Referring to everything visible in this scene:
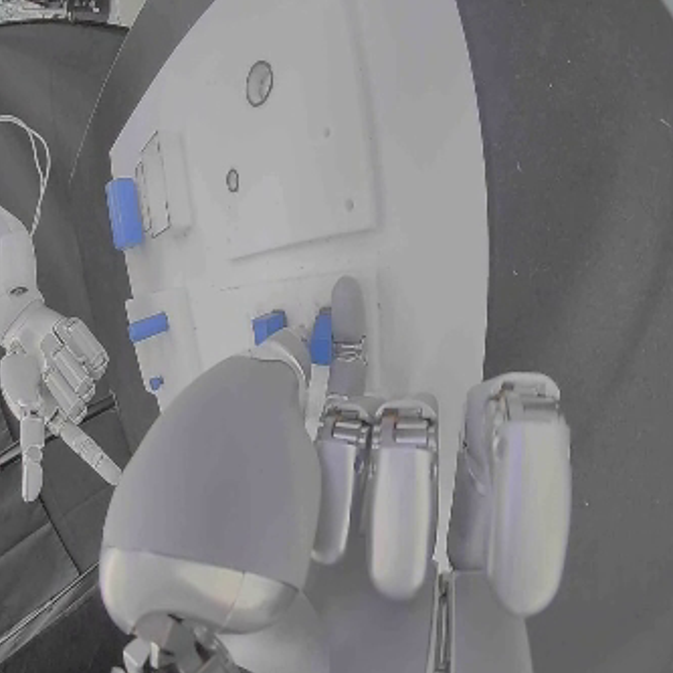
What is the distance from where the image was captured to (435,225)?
0.124 meters

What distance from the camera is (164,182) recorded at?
188mm

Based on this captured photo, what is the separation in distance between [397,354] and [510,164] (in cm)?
9.4

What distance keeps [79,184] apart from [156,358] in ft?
1.605

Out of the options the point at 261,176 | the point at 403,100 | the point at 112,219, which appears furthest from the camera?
the point at 112,219

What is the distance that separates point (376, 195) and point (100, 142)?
1.630ft

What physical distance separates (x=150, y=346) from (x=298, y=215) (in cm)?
24.0

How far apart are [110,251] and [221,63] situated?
35.6 cm

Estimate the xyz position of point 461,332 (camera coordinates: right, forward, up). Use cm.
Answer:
(6.1, 12.8, 0.2)

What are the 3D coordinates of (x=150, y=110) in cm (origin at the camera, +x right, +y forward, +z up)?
(-18.3, 21.1, 19.8)

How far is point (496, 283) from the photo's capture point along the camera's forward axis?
0.121 metres

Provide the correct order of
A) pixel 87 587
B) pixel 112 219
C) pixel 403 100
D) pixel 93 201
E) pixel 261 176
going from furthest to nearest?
pixel 87 587 → pixel 93 201 → pixel 112 219 → pixel 261 176 → pixel 403 100

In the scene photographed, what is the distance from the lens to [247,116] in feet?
0.491

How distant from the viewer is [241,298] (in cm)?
18.3

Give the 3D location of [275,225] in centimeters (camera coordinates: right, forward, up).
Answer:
(-3.5, 15.6, 5.3)

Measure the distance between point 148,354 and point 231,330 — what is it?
172 millimetres

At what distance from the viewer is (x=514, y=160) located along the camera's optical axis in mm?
105

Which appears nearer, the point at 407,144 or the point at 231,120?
the point at 407,144

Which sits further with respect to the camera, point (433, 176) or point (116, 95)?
point (116, 95)

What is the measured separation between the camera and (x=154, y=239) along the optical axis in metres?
0.243

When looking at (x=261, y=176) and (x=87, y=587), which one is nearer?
(x=261, y=176)

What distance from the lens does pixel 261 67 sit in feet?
0.450

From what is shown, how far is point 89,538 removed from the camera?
64.8 centimetres
